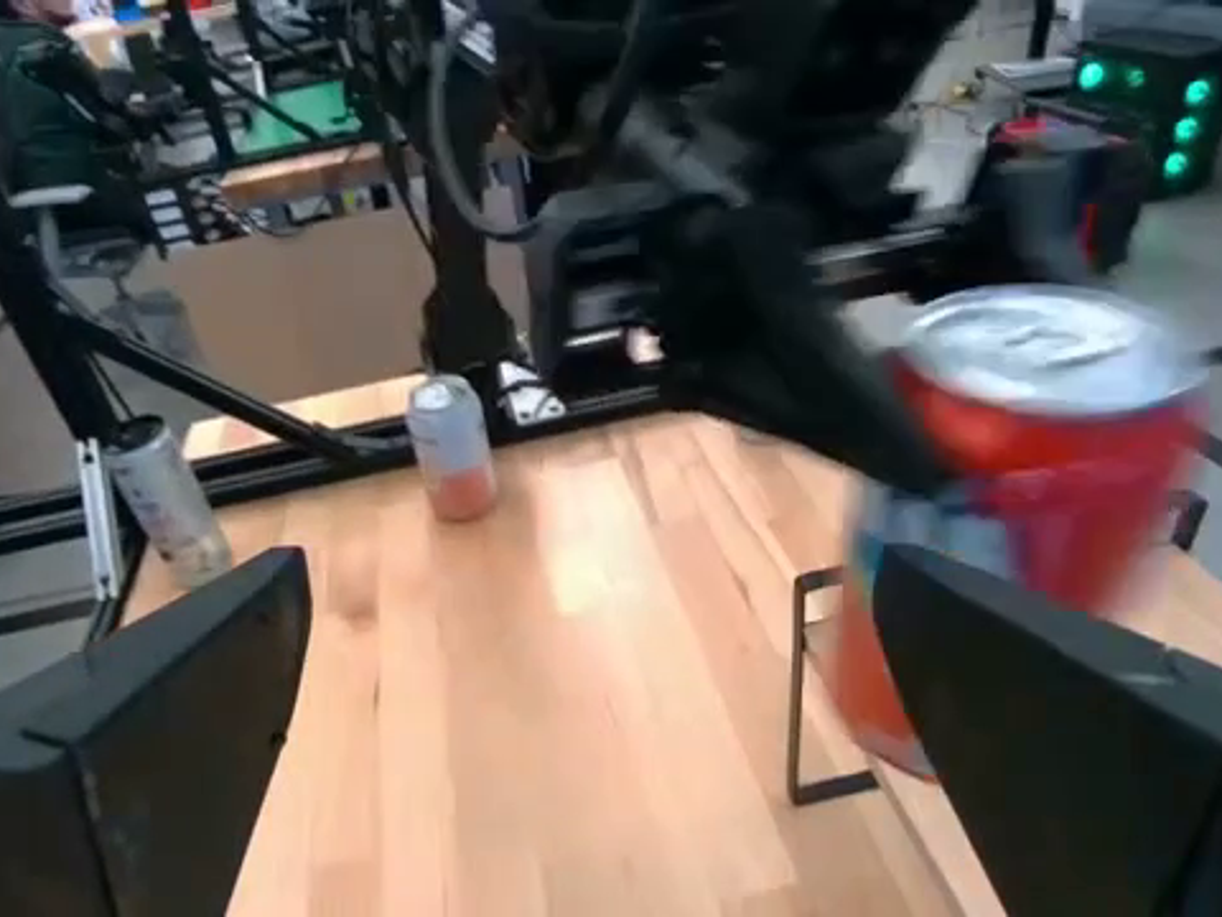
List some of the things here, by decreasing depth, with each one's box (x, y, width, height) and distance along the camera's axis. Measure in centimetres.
- silver soda can: [104, 415, 128, 173]; 66.3 cm
- black wire stand: [787, 489, 420, 318]; 39.8 cm

